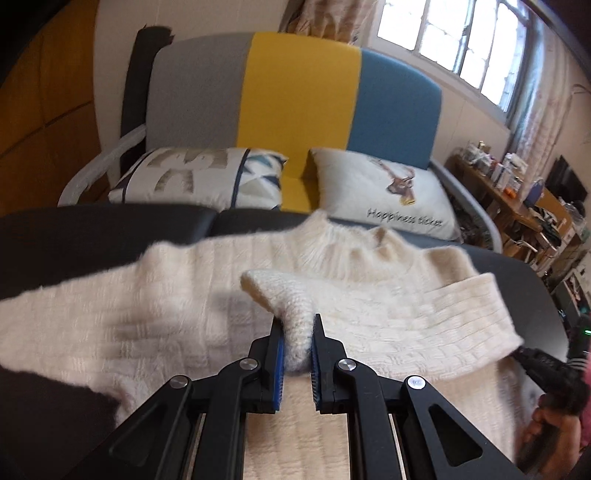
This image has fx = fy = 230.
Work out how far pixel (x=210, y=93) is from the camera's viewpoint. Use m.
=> Looks like 0.586m.
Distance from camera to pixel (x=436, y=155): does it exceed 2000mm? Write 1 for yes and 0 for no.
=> 0
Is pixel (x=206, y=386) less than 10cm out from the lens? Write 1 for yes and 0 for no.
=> 1
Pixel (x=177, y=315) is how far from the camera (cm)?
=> Looks like 17.6cm.
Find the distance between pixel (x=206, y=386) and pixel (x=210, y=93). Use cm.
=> It comes to 84.2cm.
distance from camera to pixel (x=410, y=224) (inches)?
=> 24.6in, roughly.
